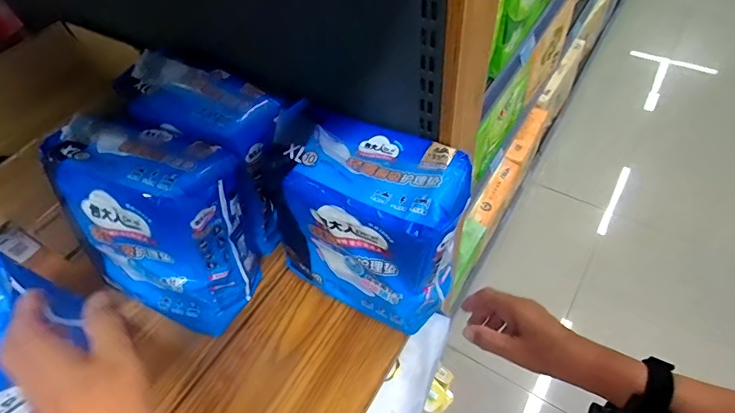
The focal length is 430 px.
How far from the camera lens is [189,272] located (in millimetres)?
516

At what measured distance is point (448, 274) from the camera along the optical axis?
58.2 cm

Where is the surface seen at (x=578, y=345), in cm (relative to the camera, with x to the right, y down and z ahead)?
(22.4, 14.7, 45.5)

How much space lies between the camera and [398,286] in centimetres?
48.3

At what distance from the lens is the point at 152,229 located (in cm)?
47.3

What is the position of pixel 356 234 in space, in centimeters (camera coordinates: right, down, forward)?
(-1.1, 2.9, 43.9)

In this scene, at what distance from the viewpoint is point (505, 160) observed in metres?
1.395

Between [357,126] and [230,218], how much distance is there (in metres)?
0.184

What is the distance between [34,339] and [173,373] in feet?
0.892

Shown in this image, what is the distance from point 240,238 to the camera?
563 mm

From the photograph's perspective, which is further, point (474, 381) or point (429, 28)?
point (474, 381)

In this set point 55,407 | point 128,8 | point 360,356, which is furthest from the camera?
point 128,8

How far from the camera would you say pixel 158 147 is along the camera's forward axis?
1.621 feet

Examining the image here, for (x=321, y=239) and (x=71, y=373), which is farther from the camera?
(x=321, y=239)

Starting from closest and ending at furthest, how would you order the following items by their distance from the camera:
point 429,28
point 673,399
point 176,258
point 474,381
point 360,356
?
point 429,28, point 673,399, point 176,258, point 360,356, point 474,381

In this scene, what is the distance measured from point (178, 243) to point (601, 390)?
1.553 ft

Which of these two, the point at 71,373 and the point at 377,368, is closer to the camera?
the point at 71,373

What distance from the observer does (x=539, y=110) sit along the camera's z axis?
1.551 metres

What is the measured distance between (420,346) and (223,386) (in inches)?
11.84

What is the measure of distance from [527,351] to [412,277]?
5.81 inches

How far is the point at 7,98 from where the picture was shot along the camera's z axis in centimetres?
67.2

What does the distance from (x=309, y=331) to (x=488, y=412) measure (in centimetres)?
79.2

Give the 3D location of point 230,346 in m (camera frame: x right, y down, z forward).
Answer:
(-0.181, 0.185, 0.568)
